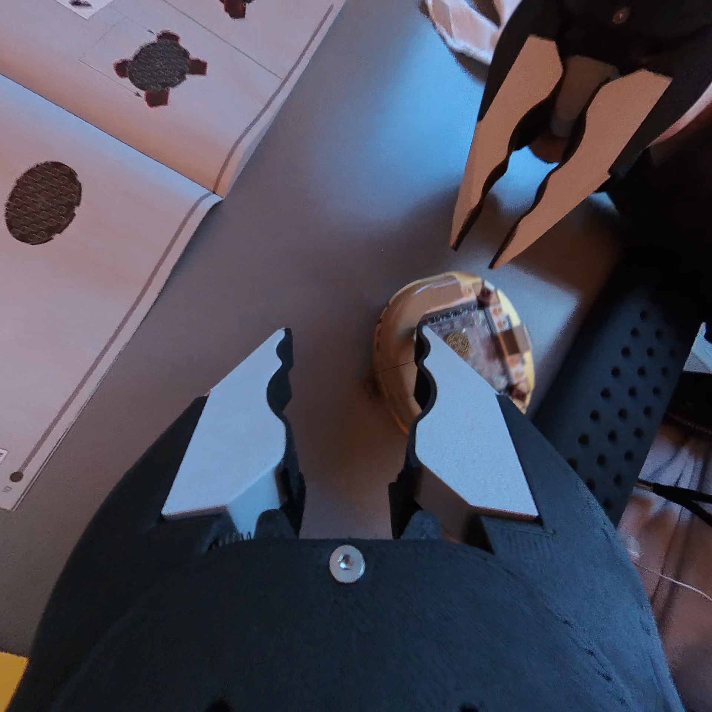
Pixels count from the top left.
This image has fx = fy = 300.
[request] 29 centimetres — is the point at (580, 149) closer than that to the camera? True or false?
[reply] True
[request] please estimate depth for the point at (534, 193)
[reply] ~26.3 centimetres
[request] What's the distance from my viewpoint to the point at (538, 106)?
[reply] ~15.3 centimetres
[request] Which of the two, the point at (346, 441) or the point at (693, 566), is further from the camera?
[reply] The point at (693, 566)
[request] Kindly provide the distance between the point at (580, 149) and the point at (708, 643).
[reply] ~33.0 centimetres
